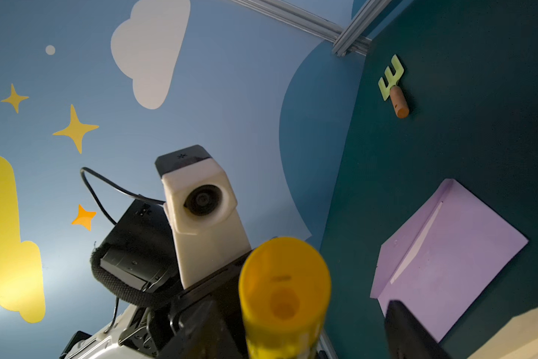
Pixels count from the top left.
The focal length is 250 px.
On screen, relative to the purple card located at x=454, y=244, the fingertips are lower.
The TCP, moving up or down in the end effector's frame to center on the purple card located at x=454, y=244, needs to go 11.6 cm down.
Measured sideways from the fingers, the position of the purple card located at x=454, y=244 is 18.6 cm to the right.
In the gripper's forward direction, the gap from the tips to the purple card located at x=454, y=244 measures 17.3 cm.
